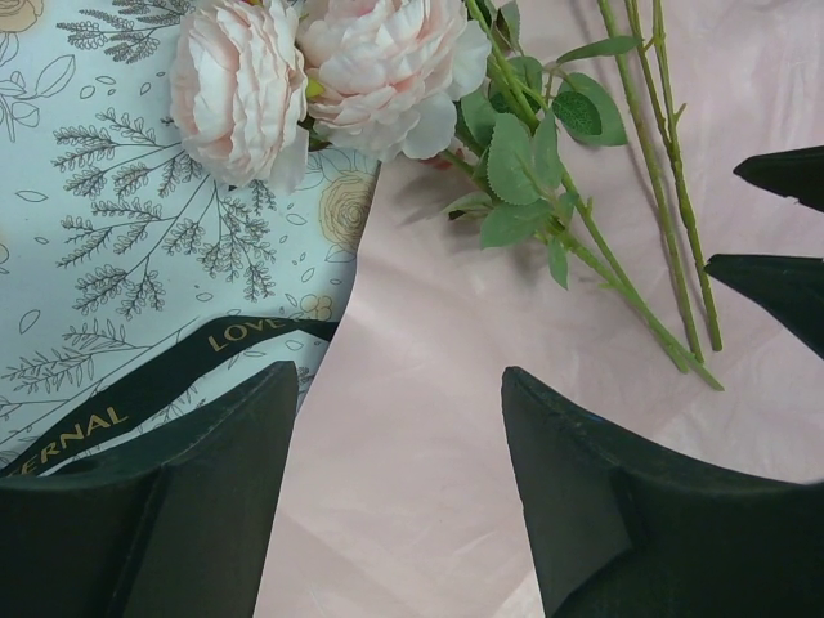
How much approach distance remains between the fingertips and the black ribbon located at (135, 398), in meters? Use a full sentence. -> The approach-axis offset between the TCP and the black ribbon located at (135, 398) is 0.032 meters.
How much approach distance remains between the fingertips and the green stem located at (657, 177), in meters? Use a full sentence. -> The approach-axis offset between the TCP and the green stem located at (657, 177) is 0.205 meters.
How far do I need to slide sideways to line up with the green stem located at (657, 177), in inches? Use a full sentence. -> To be in line with the green stem located at (657, 177), the fingertips should slide 6.8 inches to the right.
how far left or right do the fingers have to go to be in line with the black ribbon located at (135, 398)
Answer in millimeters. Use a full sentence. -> Compared with the fingertips, the black ribbon located at (135, 398) sits off to the side by 118 millimeters to the left.
